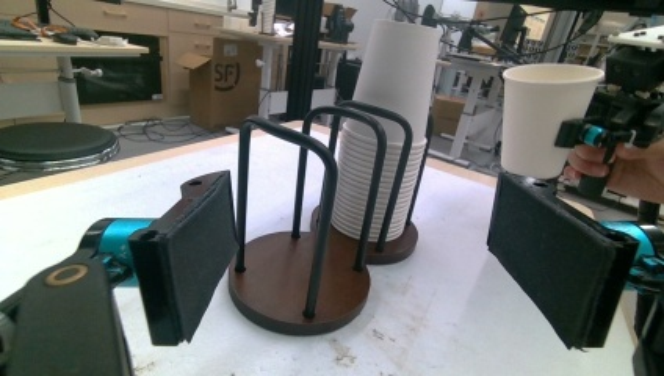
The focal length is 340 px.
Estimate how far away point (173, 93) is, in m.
2.518
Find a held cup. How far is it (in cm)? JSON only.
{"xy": [544, 118], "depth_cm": 29.1}
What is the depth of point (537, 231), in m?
0.084
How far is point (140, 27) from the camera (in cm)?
219.1
